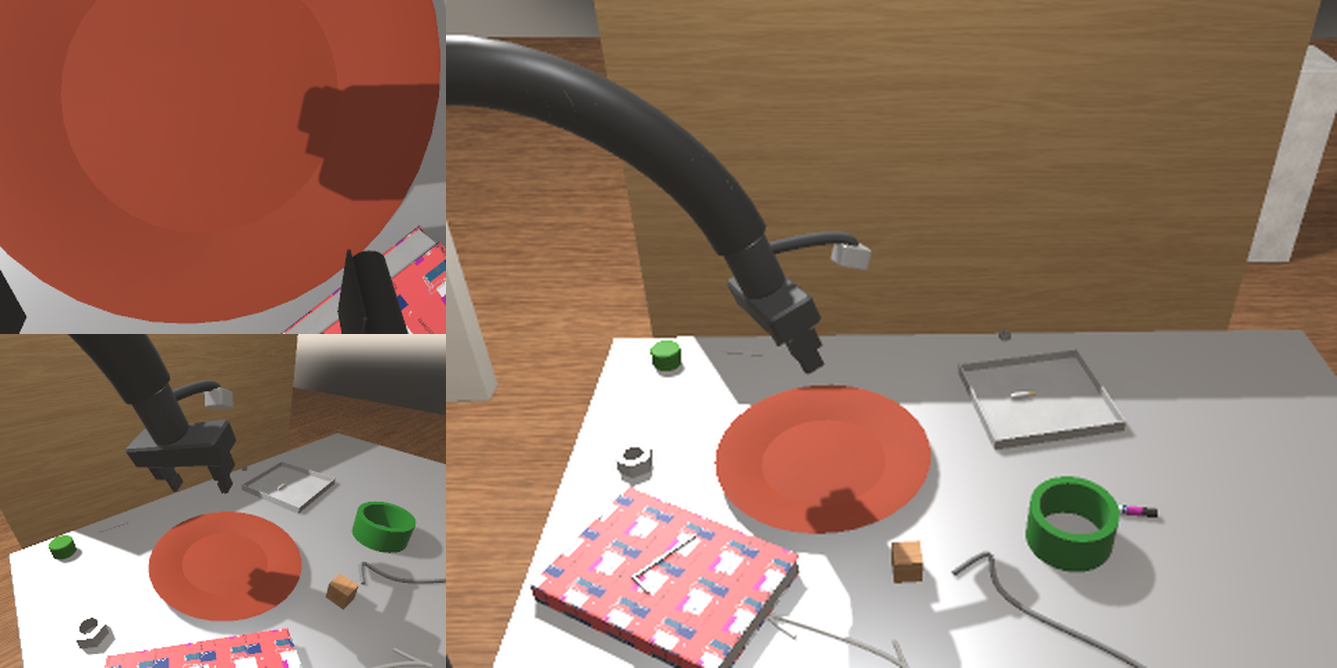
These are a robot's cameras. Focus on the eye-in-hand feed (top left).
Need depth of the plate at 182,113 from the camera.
roughly 25.0 centimeters
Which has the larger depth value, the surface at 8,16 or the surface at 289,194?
the surface at 289,194
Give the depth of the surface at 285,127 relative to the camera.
roughly 26.1 centimeters
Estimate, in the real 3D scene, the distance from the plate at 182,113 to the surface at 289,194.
roughly 8.1 centimeters
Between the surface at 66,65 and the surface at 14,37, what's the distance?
roughly 2.5 centimeters
